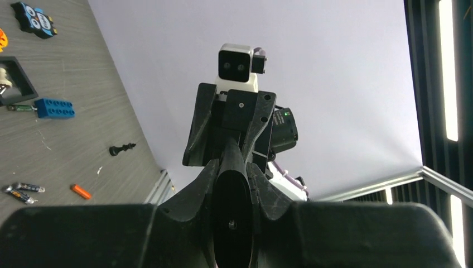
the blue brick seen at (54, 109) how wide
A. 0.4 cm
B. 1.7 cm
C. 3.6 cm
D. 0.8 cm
C
